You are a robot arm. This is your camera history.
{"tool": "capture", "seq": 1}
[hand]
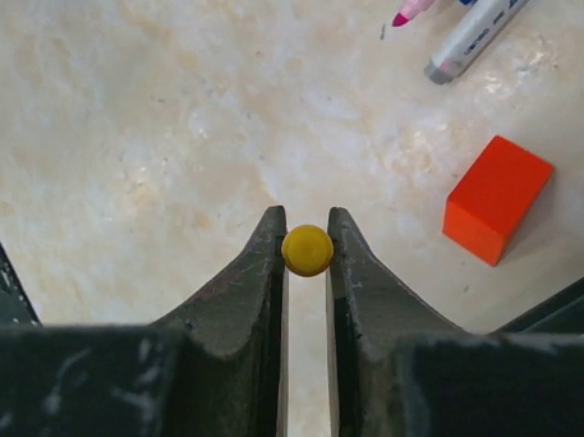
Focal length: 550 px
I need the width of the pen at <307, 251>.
10 millimeters
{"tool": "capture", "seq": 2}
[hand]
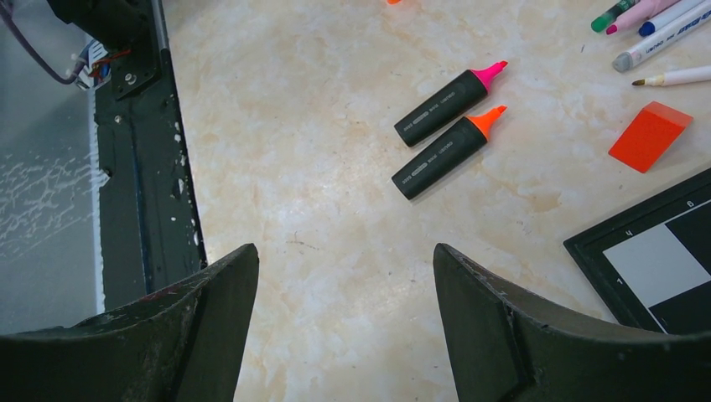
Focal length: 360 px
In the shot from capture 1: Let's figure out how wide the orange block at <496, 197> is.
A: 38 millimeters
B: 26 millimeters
B: 26 millimeters
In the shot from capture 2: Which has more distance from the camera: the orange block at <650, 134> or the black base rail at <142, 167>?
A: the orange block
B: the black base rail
B: the black base rail
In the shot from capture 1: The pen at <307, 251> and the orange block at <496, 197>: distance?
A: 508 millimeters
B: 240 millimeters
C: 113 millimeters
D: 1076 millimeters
C: 113 millimeters
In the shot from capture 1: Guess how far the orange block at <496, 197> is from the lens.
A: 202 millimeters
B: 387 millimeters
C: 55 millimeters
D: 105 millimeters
A: 202 millimeters
